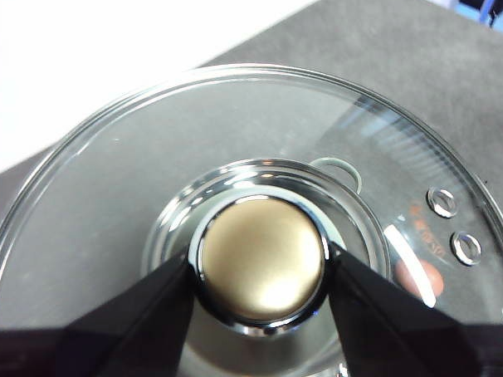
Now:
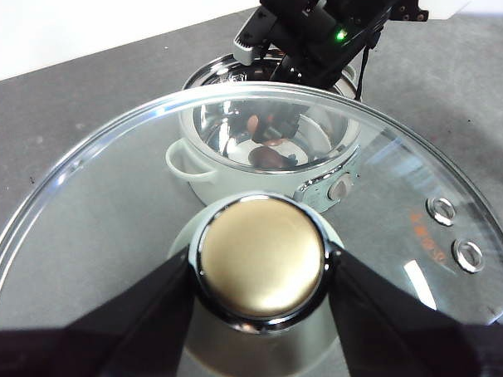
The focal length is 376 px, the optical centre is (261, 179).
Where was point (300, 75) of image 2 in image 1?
hidden
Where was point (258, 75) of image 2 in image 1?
hidden
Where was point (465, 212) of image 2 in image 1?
moved
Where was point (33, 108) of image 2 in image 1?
out of view
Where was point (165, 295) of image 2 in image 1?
on the gripper
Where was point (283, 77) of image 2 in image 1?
hidden
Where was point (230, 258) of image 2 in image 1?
moved
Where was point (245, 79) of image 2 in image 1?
hidden
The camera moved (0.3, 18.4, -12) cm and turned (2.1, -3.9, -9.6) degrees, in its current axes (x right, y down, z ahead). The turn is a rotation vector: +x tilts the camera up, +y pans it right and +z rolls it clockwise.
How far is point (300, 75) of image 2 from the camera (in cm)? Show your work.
In image 1: hidden, so can't triangulate
Depth: about 38.0 cm
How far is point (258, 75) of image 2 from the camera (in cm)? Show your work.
In image 1: hidden, so can't triangulate
Depth: about 46.2 cm
